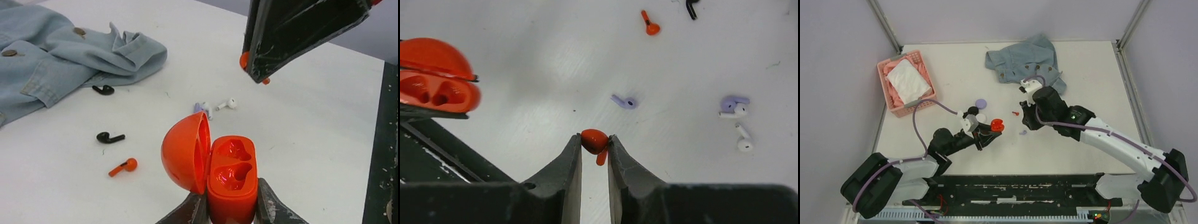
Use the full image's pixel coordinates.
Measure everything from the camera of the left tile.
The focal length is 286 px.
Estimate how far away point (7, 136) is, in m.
0.332
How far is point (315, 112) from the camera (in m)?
0.450
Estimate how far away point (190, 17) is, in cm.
63.0
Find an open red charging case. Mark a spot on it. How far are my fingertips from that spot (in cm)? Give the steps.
Where the fingertips would meet: at (233, 184), depth: about 14.9 cm
Open red charging case: at (231, 181), depth: about 11.8 cm
Forward = object depth - fingertip depth = 11.8 - 14.9 = -3.1 cm
Right of the fingertips: about 0.0 cm
Down from the fingertips: about -0.5 cm
Straight-line distance = sqrt(forward^2 + right^2 + down^2) = sqrt((-3.1)^2 + 0.0^2 + (-0.5)^2) = 3.1 cm
